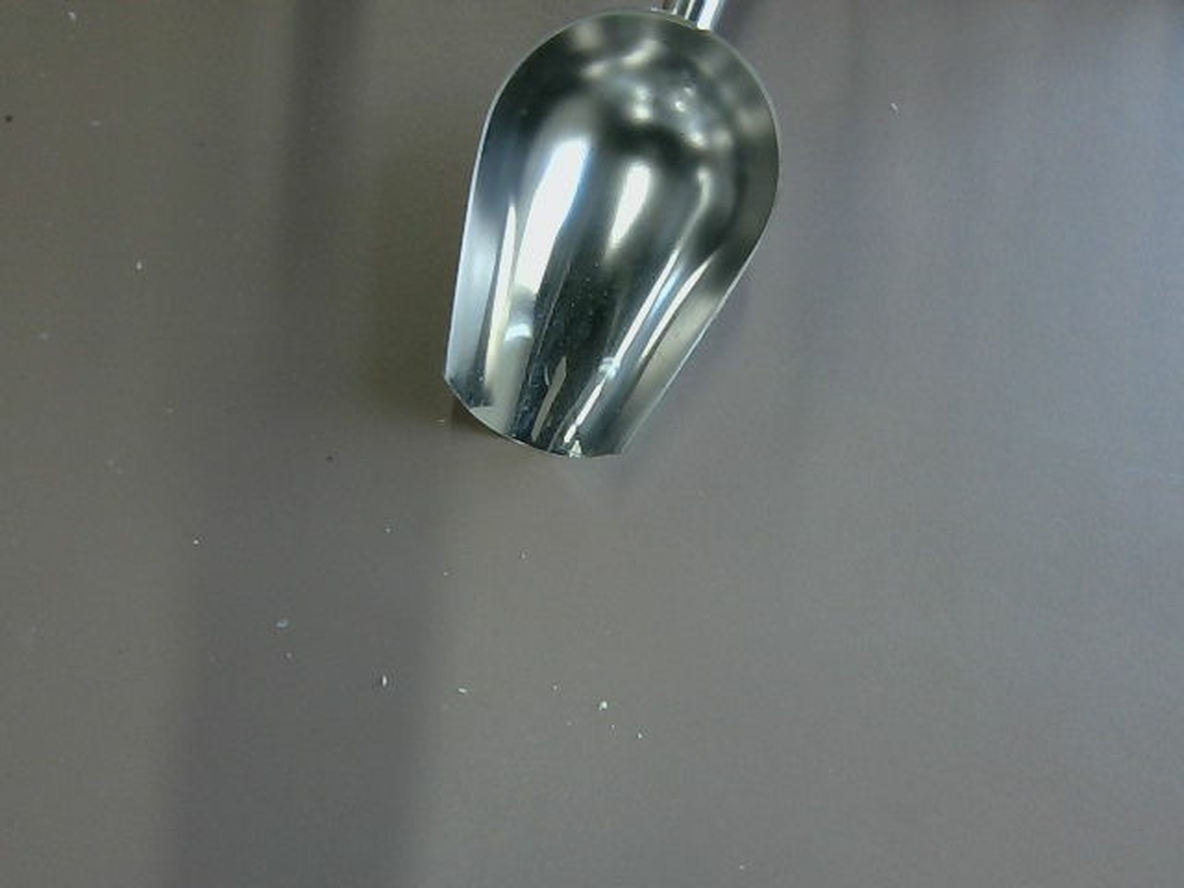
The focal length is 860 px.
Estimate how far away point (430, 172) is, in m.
0.311
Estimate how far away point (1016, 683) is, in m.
0.323
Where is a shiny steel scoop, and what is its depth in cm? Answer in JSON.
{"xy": [626, 174], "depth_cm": 29.3}
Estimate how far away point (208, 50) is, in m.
0.307
